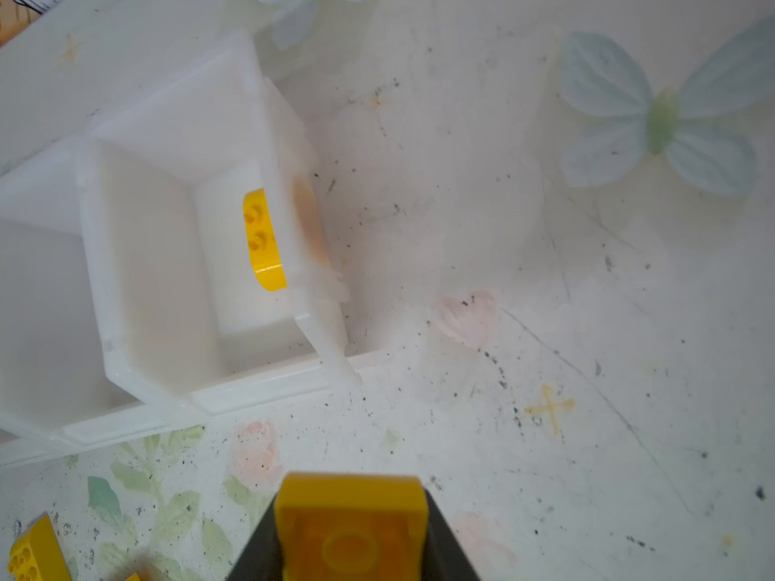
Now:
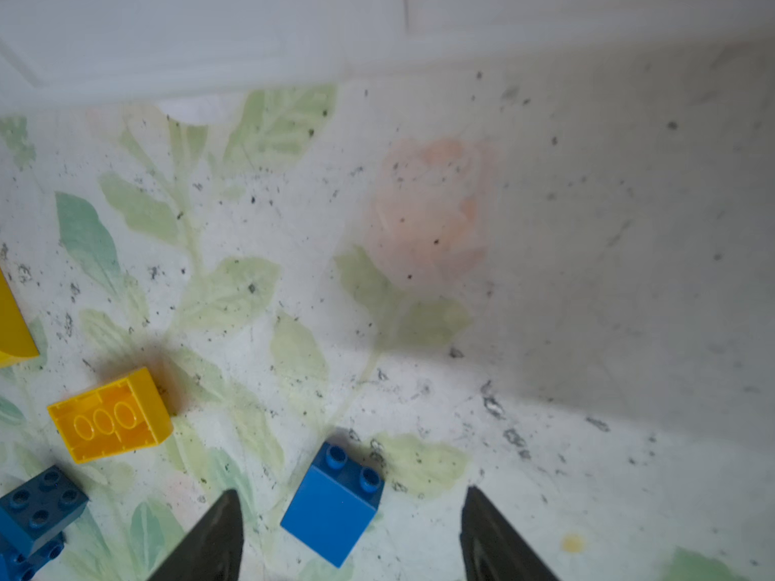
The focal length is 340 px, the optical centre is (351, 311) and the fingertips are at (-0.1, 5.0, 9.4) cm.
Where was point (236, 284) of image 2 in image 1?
[181, 508]
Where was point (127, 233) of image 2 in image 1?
[125, 491]
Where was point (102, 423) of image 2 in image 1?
out of view
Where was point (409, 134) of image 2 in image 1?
[241, 422]
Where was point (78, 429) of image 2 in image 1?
out of view
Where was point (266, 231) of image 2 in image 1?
[191, 476]
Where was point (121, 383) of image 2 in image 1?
out of view
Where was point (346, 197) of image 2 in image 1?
[222, 453]
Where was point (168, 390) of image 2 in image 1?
out of view
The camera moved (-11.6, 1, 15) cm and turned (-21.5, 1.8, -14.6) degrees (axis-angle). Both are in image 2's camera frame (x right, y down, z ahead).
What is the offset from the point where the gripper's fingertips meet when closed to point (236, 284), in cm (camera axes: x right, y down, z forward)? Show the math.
In image 1: (181, 508)
Lens distortion: small
Without the rotation = (181, 508) rotated by (21.5, -1.8, 14.6) degrees = (161, 322)
Disparity in x = 161 - 236 = -75 px
Pixels from centre = 161 - 351 = -190 px
Depth = (focal length × move right - pixels from centre × move ahead) / disparity = (340 × (-11.6) - (-190) × 15) / (-75) = (-3944 - (-2850)) / (-75) = -1094 / (-75) = 14.6 cm
Right of the camera = (x - centre x) × depth / focal length = (236 - 351) × 14.6 / 340 = -4.9 cm
Down from the camera = (y - centre y) × depth / focal length = (284 - 311) × 14.6 / 340 = -1.2 cm
From the fingertips = (right, down, depth) - fingertips = (-4.9, -1.2, 14.6) - (-0.1, 5.0, 9.4) = (-4.8, -6.2, 5.2) cm
Between the fingers? no
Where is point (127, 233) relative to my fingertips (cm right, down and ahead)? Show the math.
In image 1: (125, 491)
Lens distortion: small, but non-square pixels can throw off triangulation
Estimated depth ≈ 15.7 cm
Right of the camera ≈ -10.4 cm
Down from the camera ≈ -3.4 cm
From the fingertips = (right, down, depth) - fingertips = (-10.4, -3.4, 15.7) - (-0.1, 5.0, 9.4) = (-10.3, -8.4, 6.3) cm
Between the fingers? no
